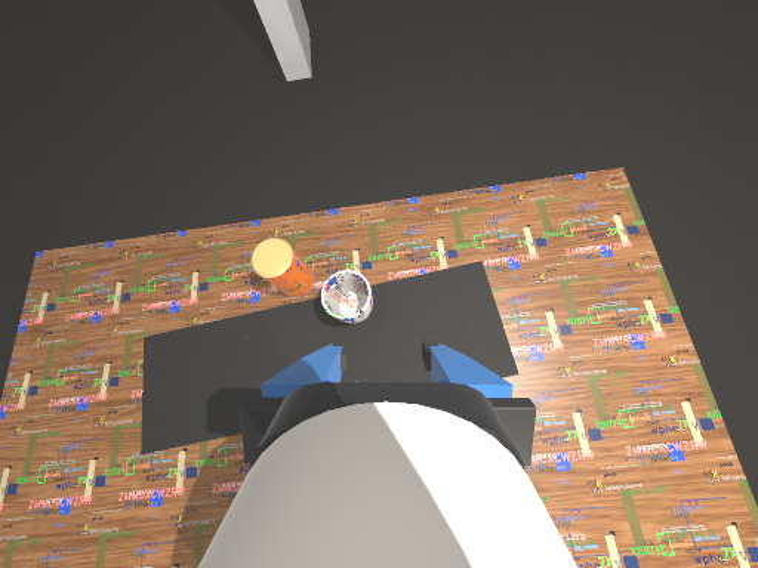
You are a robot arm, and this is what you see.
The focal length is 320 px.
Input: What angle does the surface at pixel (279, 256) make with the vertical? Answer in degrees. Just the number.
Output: 90
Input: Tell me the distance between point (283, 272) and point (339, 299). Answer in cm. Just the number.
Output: 12
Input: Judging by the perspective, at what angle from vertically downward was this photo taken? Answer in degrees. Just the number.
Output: 18
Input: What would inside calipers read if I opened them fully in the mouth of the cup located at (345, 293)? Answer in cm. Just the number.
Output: 7
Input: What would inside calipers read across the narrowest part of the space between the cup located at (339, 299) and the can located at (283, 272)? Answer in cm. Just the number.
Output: 5
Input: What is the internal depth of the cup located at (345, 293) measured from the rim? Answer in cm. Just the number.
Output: 8
